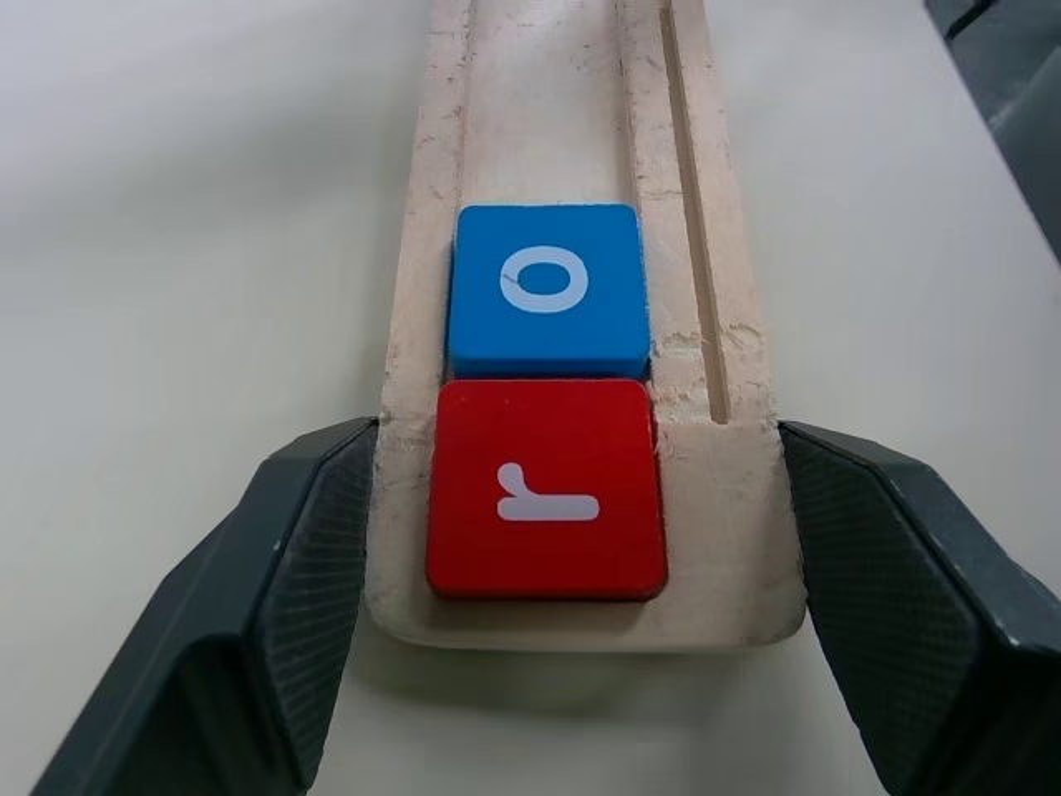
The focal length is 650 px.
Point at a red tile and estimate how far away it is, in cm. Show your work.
Location: (572, 526)
Endpoints: (431, 490), (657, 490)
Span in the image = 657 - 431 = 226 px
Actual span ≈ 3.1 cm
Distance from the camera = focal length × actual span / span in the image = 650 × 3.1 / 226 = 8.9 cm
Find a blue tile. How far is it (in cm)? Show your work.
Location: (547, 297)
Endpoints: (451, 291), (645, 291)
Span in the image = 645 - 451 = 194 px
Actual span ≈ 3.3 cm
Distance from the camera = focal length × actual span / span in the image = 650 × 3.3 / 194 = 11.1 cm
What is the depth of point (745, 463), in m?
0.10
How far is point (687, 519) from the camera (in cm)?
9.3
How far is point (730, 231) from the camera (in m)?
0.12
